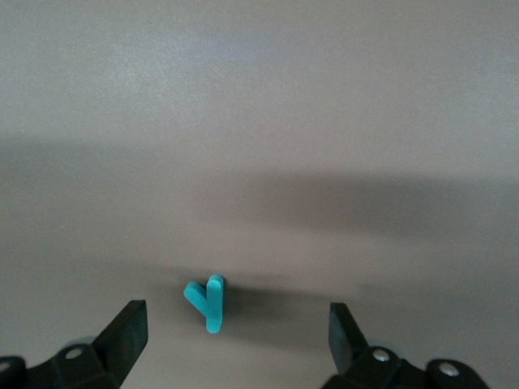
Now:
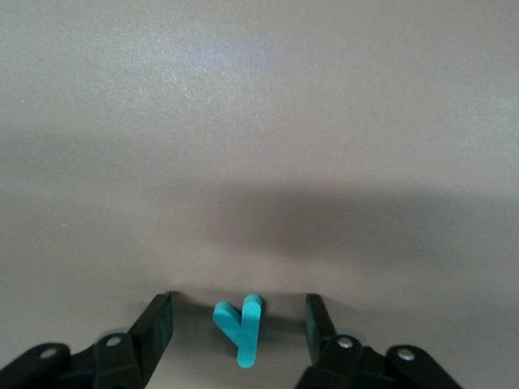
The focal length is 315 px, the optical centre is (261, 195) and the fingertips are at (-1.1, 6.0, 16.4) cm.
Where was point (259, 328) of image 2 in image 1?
[222, 299]
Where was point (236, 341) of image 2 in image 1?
[204, 312]
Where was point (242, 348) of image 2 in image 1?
[210, 317]
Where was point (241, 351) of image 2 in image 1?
[209, 320]
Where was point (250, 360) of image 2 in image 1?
[217, 326]
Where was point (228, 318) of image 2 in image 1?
[197, 295]
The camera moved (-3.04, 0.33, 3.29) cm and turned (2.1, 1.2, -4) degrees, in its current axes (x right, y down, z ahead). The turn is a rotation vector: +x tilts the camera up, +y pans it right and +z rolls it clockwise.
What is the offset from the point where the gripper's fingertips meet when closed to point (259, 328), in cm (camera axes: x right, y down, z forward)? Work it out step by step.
Same point in image 1: (222, 299)
Lens distortion: small
With the camera's turn undone = (222, 299) rotated by (-2.1, -1.2, 4) degrees = (207, 309)
Parallax in x = 207 - 259 = -52 px
Pixels from centre = 207 - 261 = -54 px
Depth = (focal length · move right - pixels from centre · move ahead) / parallax = (315 · (-3.04) - (-54) · 3.29) / (-52) = (-957.6 - (-177.66)) / (-52) = -779.94 / (-52) = 15.0 cm
Right of the camera = (x - centre x) · depth / focal length = (259 - 261) · 15.0 / 315 = -0.1 cm
Down from the camera = (y - centre y) · depth / focal length = (328 - 195) · 15.0 / 315 = 6.3 cm
From the fingertips = (right, down, depth) - fingertips = (-0.1, 6.3, 15.0) - (-1.1, 6.0, 16.4) = (1.0, 0.3, -1.4) cm
If I closed now, would that point be between the fingertips? yes
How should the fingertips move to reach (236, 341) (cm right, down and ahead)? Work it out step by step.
Same point in image 1: (204, 312)
Lens distortion: small
With the camera's turn undone = (204, 312) rotated by (-2.1, -1.2, 4) degrees = (188, 321)
Parallax in x = 188 - 236 = -48 px
Pixels from centre = 188 - 261 = -73 px
Depth = (focal length · move right - pixels from centre · move ahead) / parallax = (315 · (-3.04) - (-73) · 3.29) / (-48) = (-957.6 - (-240.17)) / (-48) = -717.43 / (-48) = 14.9 cm
Right of the camera = (x - centre x) · depth / focal length = (236 - 261) · 14.9 / 315 = -1.2 cm
Down from the camera = (y - centre y) · depth / focal length = (341 - 195) · 14.9 / 315 = 6.9 cm
From the fingertips = (right, down, depth) - fingertips = (-1.2, 6.9, 14.9) - (-1.1, 6.0, 16.4) = (-0.1, 0.9, -1.5) cm
If I closed now, would that point be between the fingertips? yes
